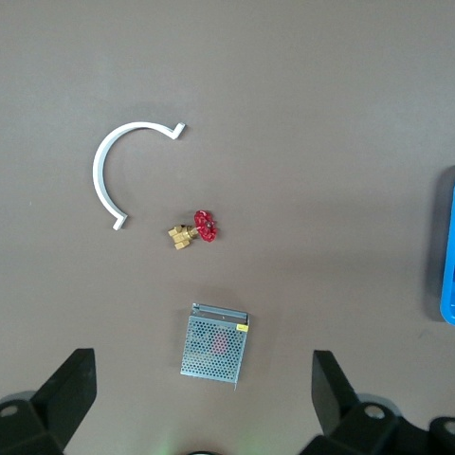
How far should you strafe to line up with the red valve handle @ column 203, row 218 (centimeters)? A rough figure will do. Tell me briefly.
My estimate is 3 centimeters to the left.
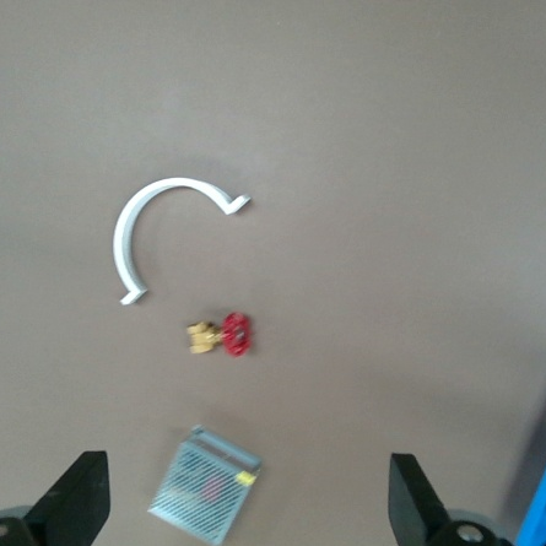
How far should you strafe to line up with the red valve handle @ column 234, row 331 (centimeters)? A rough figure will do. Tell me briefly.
My estimate is 4 centimeters to the left.
